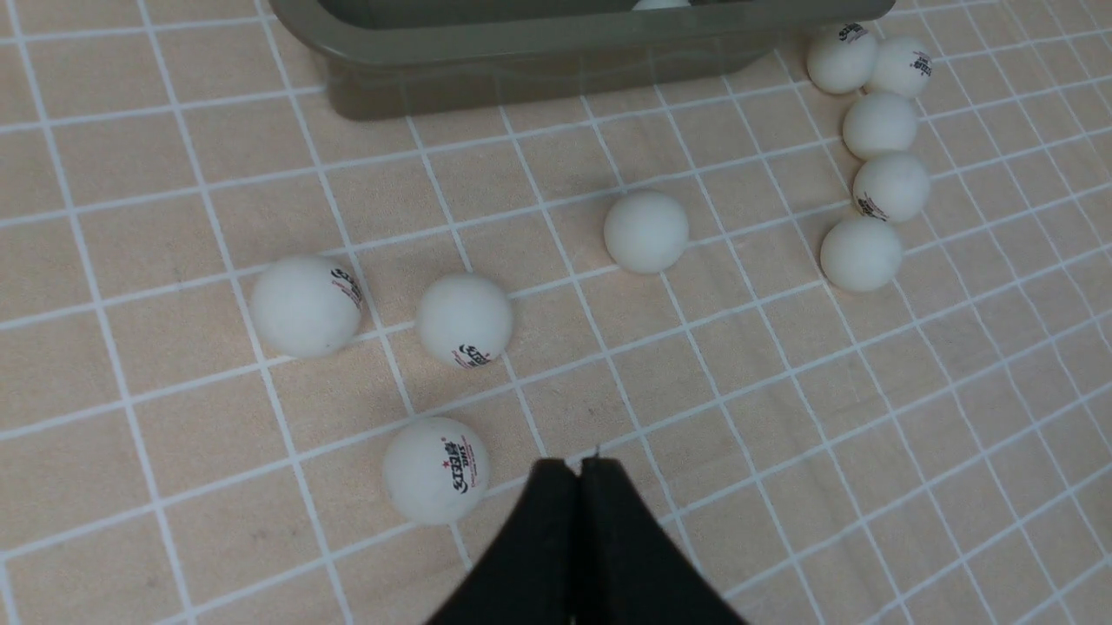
Is the ball at (307,296) more than 2 cm wide, edge to edge?
Answer: Yes
Give me the range from the camera to the ball at (307,296).
Answer: ~28.9 cm
